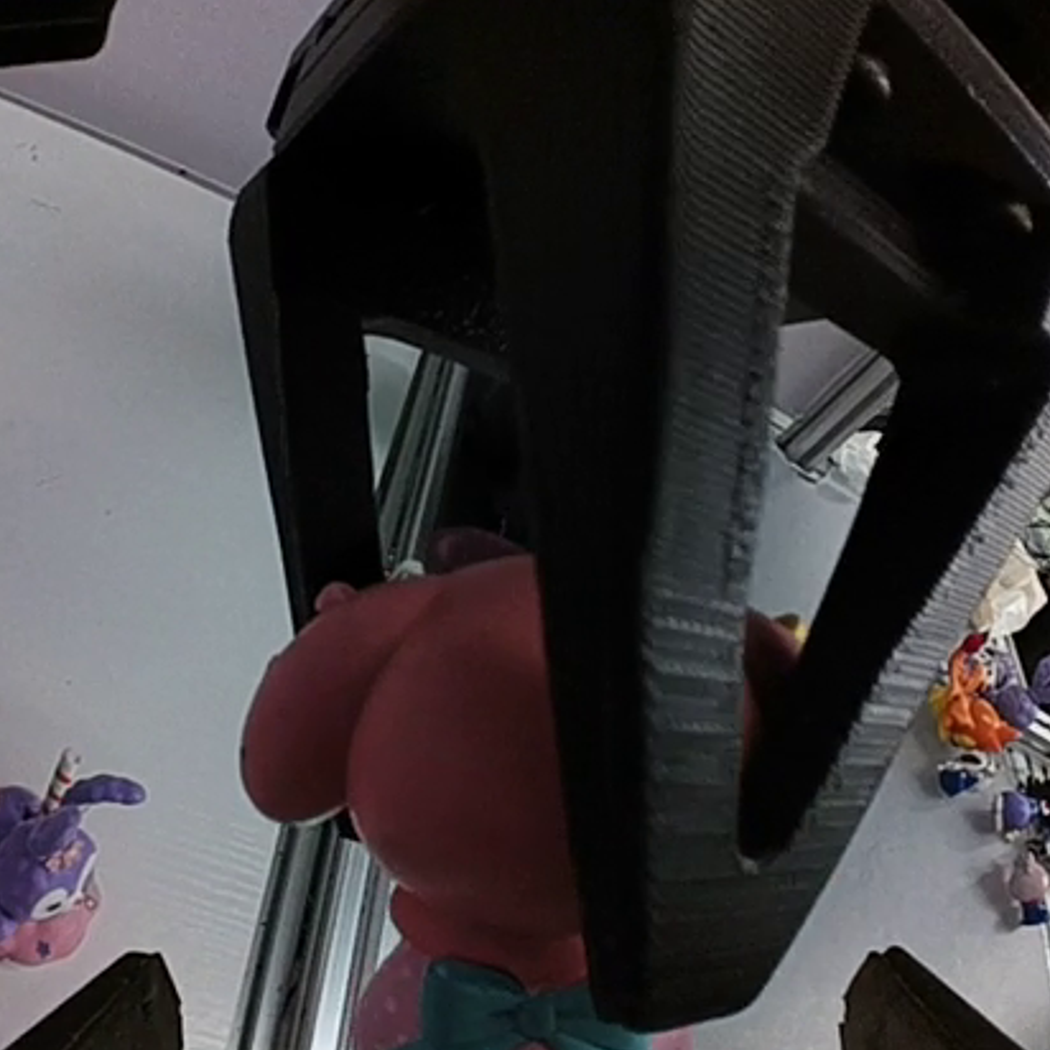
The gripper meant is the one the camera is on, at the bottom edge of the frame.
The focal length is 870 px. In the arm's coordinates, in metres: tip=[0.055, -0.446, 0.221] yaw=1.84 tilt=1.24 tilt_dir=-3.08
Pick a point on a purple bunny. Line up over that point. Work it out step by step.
Purple bunny: pixel (34, 857)
Going straight down, the gripper lands at: (513, 1013)
Gap right in the picture ≈ -0.063 m
Gap up in the picture ≈ 0.057 m
Picture right, in the arm's axes = (cos(yaw), sin(yaw)) = (cos(1.84), sin(1.84)) = (-0.266, 0.964)
Picture up, in the arm's axes = (-sin(yaw), cos(yaw)) = (-0.964, -0.266)
Move = gap right · picture right + gap up · picture up = -0.063 · (-0.266, 0.964) + 0.057 · (-0.964, -0.266) = (-0.038, -0.076) m
New position = tip + move = (0.055, -0.446) + (-0.038, -0.076) = (0.017, -0.522) m
Length of the move = √((-0.038)² + (-0.076)²) = 0.085 m
Lined up to begin with (within 0.02 m)? 0.085 ≥ 0.02, so no
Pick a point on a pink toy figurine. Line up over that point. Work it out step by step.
Pink toy figurine: pixel (401, 712)
Going straight down, the gripper lands at: (513, 1013)
Gap right in the picture ≈ -0.030 m
Gap up in the picture ≈ 0.016 m
Picture right, in the arm's axes = (cos(yaw), sin(yaw)) = (cos(1.84), sin(1.84)) = (-0.266, 0.964)
Picture up, in the arm's axes = (-sin(yaw), cos(yaw)) = (-0.964, -0.266)
Move = gap right · picture right + gap up · picture up = -0.030 · (-0.266, 0.964) + 0.016 · (-0.964, -0.266) = (-0.007, -0.033) m
New position = tip + move = (0.055, -0.446) + (-0.007, -0.033) = (0.048, -0.479) m
Length of the move = √((-0.007)² + (-0.033)²) = 0.034 m
Lined up to begin with (within 0.02 m)? 0.034 ≥ 0.02, so no
